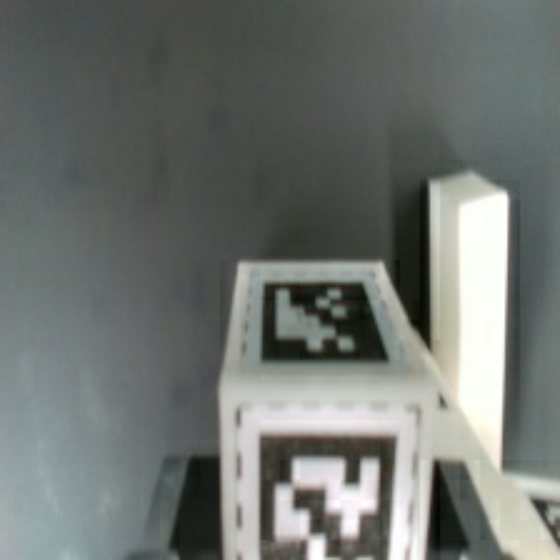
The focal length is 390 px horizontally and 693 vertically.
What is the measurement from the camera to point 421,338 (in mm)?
201

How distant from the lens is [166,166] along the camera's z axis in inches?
7.10

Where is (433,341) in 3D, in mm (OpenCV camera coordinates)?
(74, 18, 195)

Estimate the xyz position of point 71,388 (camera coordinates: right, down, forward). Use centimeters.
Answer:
(-10.4, 3.1, 19.5)

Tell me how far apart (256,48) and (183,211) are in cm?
5.3

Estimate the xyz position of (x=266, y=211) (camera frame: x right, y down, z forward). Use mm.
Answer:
(-8, -17, 187)

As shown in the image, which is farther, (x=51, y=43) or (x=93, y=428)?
(x=93, y=428)

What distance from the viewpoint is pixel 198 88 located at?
17.5cm

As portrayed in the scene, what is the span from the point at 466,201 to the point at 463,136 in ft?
0.108

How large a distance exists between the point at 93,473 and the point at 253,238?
10.8 cm

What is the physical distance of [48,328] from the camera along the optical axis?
0.189 meters

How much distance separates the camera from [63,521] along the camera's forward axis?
20.6cm

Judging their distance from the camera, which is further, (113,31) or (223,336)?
(223,336)

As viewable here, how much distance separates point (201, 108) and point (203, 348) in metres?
0.065

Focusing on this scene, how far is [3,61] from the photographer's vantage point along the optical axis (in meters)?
0.168

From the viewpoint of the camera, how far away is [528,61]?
0.183 m

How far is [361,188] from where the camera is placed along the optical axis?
188mm

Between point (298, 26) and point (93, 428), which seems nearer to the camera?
point (298, 26)

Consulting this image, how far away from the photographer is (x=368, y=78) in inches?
7.07

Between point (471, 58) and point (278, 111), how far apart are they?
0.292 ft

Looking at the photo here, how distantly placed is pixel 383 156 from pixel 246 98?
66 millimetres
